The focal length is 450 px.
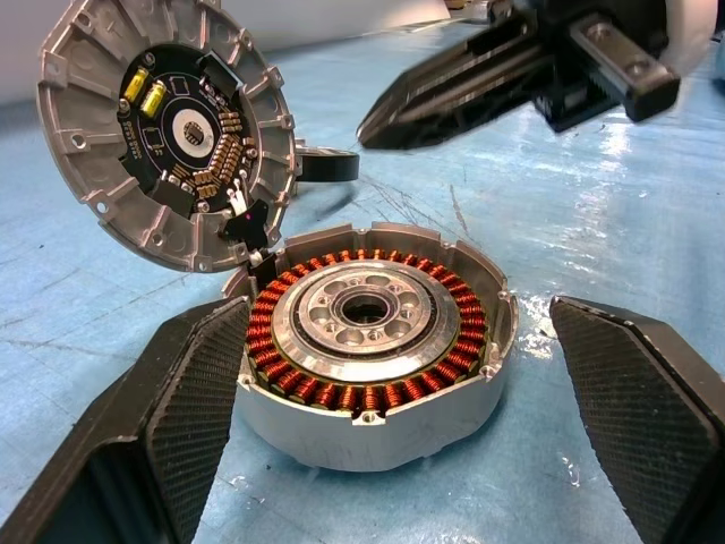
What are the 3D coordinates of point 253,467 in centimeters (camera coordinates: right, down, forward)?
(-3.2, 5.6, 13.0)

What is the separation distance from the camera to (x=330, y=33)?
816 mm

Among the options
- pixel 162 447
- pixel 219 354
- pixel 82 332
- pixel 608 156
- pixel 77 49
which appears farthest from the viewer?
pixel 608 156

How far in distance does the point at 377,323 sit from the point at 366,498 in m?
0.050

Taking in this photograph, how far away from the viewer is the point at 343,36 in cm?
84.1

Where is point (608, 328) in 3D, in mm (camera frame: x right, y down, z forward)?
(46, 10, 83)

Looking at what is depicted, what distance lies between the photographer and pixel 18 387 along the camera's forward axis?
15.6cm

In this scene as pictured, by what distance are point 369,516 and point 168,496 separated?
0.226 feet

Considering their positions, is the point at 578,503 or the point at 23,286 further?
the point at 23,286

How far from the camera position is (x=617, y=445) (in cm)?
7.9

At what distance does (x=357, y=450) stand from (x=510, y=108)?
135 mm

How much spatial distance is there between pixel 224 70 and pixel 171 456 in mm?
135

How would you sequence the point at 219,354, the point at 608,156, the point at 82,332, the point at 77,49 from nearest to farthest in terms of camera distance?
1. the point at 219,354
2. the point at 77,49
3. the point at 82,332
4. the point at 608,156

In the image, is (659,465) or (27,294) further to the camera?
(27,294)

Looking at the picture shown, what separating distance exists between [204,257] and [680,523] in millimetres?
131

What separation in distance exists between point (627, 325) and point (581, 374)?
0.019m

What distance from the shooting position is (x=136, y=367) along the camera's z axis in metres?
0.070

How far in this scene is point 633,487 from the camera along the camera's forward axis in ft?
0.245

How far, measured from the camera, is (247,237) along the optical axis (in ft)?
0.516

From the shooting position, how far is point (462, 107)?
16.2cm

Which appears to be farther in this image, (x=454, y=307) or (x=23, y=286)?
(x=23, y=286)

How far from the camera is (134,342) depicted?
0.174 metres

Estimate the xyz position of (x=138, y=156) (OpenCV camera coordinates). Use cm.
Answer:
(-6.6, -3.6, 13.1)
